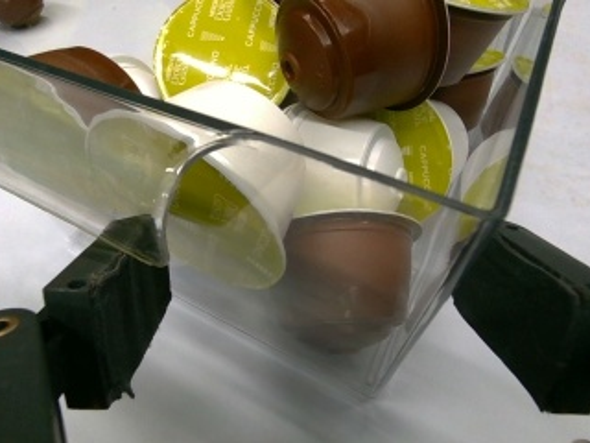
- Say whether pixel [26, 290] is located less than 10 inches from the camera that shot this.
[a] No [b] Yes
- b
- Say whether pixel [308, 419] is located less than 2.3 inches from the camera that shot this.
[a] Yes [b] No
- b
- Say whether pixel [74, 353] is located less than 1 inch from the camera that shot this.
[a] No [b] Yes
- a
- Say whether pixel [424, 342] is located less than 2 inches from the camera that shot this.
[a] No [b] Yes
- a
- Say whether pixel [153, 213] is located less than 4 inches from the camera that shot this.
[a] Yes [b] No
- a
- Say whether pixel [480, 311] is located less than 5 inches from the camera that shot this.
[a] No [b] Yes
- b
